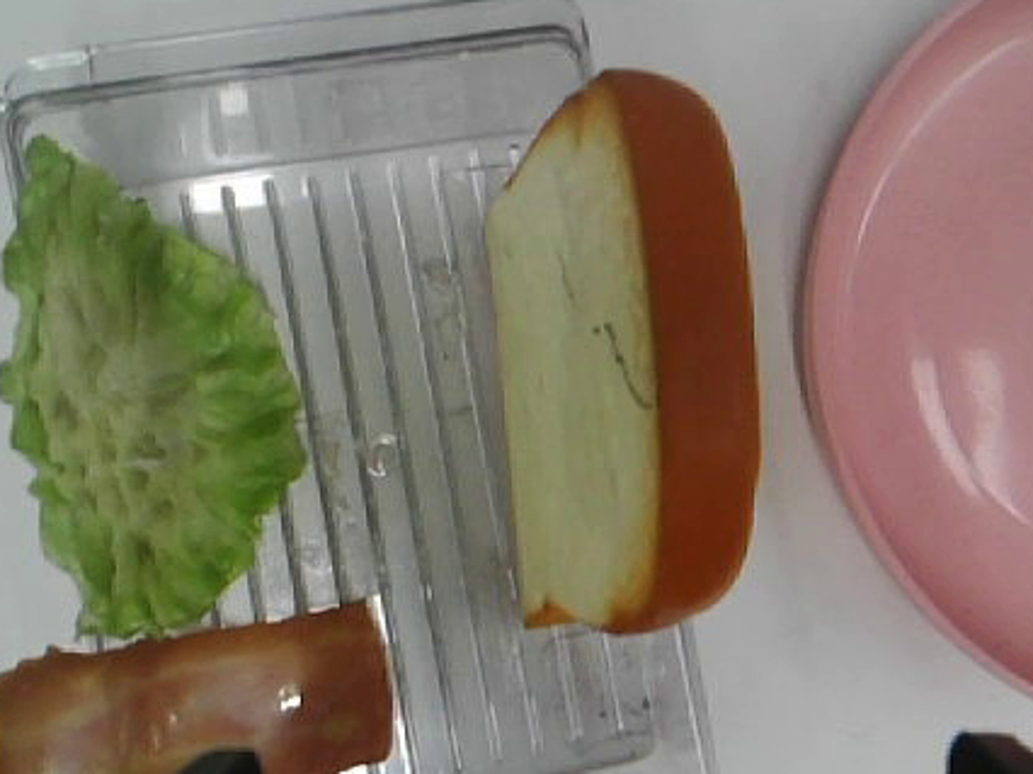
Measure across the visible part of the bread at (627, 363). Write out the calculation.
Physical size ≈ 9.6 cm
Edge pixels: (601, 74), (652, 630)
Size in the image = √((652 − 601)² + (630 − 74)²) = 558 px
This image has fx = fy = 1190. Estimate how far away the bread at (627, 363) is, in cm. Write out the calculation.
Distance from the camera = focal length × physical size ÷ size in the image = 1190 × 9.6 ÷ 558 = 20.5 cm
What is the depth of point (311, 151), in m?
0.317
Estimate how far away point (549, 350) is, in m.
0.260
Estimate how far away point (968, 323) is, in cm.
33.4
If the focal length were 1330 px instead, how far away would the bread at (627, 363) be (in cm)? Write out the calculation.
Distance from the camera = focal length × physical size ÷ size in the image = 1330 × 9.6 ÷ 558 = 22.9 cm
